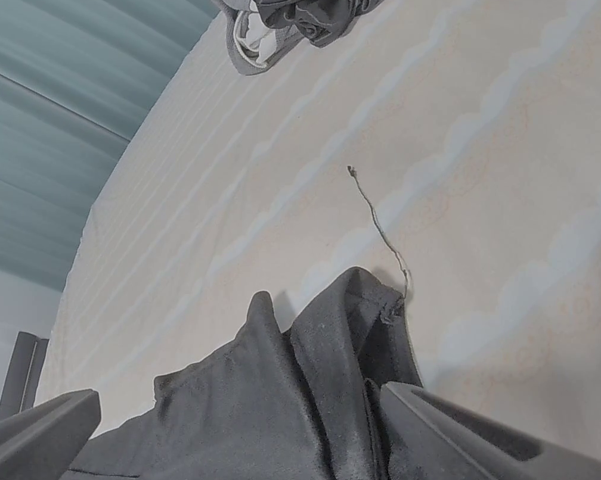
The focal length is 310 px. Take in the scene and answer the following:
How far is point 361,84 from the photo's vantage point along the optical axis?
0.225m

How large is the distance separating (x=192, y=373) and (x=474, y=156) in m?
0.231

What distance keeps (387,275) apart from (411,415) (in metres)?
0.083

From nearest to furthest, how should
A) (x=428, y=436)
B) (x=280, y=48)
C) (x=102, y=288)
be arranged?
(x=428, y=436) → (x=280, y=48) → (x=102, y=288)

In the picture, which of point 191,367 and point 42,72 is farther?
point 42,72

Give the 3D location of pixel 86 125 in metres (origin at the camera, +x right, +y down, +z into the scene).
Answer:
(-1.124, -0.633, 1.346)

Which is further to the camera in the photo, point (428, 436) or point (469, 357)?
point (469, 357)

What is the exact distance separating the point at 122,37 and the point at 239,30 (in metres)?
1.271

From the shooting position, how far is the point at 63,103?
1217 mm

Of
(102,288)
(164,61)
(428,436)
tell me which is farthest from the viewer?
(164,61)

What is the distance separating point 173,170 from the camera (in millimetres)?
491

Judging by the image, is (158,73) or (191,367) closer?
(191,367)

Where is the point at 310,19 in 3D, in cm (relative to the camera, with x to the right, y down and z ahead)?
(1.8, -20.6, 25.8)

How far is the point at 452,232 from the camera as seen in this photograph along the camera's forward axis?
0.140m

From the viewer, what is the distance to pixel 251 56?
380 millimetres

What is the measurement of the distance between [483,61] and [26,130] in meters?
1.964

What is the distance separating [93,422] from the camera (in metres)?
0.073

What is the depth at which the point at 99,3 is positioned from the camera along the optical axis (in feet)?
3.207

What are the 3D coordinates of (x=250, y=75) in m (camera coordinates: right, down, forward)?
(-0.063, -0.233, 0.404)

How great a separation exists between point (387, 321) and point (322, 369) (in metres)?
0.037

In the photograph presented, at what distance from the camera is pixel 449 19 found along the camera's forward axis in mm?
184

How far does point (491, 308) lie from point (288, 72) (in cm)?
30.3

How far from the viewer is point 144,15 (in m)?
1.099
